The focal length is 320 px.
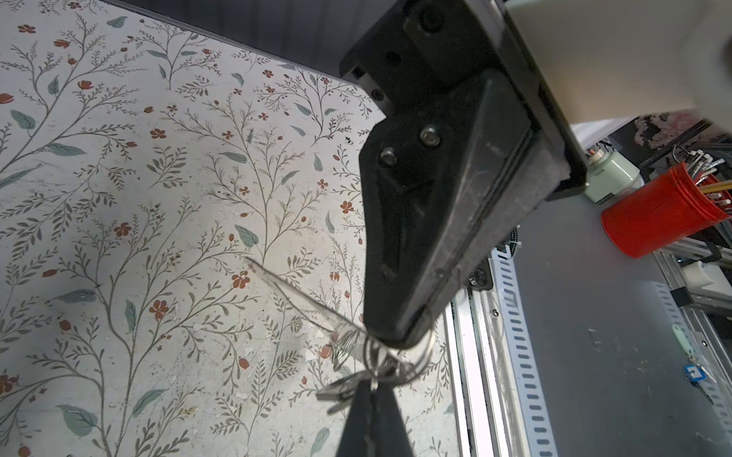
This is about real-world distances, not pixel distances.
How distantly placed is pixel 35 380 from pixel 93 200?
160 millimetres

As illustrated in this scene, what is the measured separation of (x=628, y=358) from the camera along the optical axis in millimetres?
492

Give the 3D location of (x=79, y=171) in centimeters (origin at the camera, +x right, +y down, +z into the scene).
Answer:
(-30.6, -5.7, 34.7)

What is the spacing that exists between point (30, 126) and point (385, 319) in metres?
0.469

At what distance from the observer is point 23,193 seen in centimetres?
32.1

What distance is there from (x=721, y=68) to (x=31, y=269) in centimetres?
44.5

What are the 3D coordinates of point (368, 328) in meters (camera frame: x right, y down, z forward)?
(0.001, 0.027, 0.097)

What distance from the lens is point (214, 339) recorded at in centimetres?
31.9

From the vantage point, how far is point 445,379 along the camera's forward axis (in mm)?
379

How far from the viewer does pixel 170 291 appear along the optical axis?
0.325m

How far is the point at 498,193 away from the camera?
100 millimetres

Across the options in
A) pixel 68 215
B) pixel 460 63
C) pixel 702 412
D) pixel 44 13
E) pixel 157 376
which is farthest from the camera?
pixel 702 412

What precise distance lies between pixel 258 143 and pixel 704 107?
0.443 m

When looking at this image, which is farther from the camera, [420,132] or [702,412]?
[702,412]

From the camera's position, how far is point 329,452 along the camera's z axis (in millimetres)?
308

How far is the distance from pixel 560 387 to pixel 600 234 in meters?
0.332

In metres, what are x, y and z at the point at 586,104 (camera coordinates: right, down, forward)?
(0.081, -0.043, 0.116)

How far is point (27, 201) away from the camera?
318mm

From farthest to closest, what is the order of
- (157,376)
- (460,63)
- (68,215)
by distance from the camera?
1. (68,215)
2. (157,376)
3. (460,63)

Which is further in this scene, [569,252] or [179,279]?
[569,252]

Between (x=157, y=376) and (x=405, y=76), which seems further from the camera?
(x=157, y=376)

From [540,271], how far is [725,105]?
1.618ft

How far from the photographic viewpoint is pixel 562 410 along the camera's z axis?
412mm
